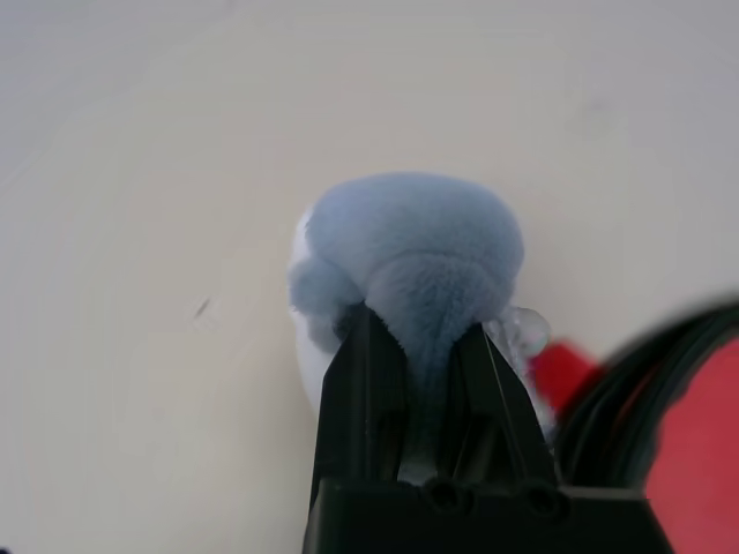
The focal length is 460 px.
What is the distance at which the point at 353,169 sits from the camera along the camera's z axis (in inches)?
7.36

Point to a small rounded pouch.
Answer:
(411, 248)
